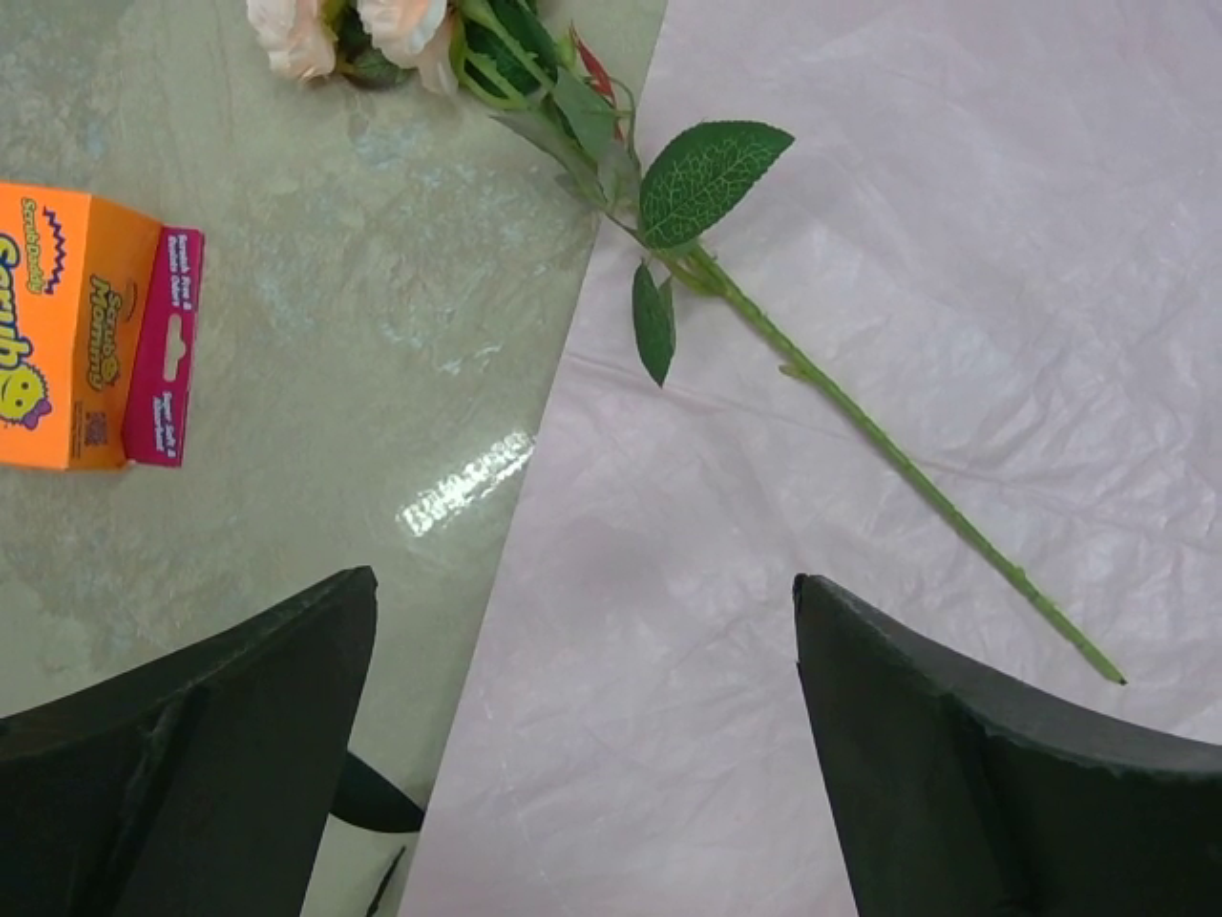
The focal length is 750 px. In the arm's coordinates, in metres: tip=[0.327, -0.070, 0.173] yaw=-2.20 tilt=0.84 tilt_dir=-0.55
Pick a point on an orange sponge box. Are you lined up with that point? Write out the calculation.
Orange sponge box: pixel (79, 253)
Spot straight below the gripper: (629, 521)
Error right in the image ≈ -0.200 m
Error up in the image ≈ 0.099 m
Image right, in the arm's axes = (cos(yaw), sin(yaw)) = (cos(-2.20), sin(-2.20)) = (-0.589, -0.808)
Image up, in the arm's axes = (-sin(yaw), cos(yaw)) = (0.808, -0.589)
Move = error right · image right + error up · image up = -0.200 · (-0.589, -0.808) + 0.099 · (0.808, -0.589) = (0.198, 0.103) m
New position = tip + move = (0.327, -0.070) + (0.198, 0.103) = (0.525, 0.033) m
Distance to move = √(0.198² + 0.103²) = 0.223 m
Lined up (within 0.02 m)? 0.223 ≥ 0.02, so no
